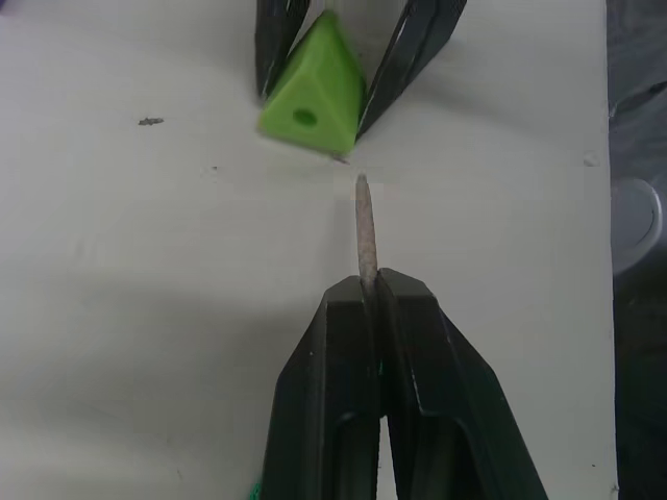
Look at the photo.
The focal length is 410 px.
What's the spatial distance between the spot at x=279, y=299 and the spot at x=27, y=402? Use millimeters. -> 66
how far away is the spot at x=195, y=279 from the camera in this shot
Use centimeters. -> 11
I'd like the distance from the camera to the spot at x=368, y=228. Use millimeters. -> 116
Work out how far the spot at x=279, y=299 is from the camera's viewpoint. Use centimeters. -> 12
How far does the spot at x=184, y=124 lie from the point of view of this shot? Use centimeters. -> 13
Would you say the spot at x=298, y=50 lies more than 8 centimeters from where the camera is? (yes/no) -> yes
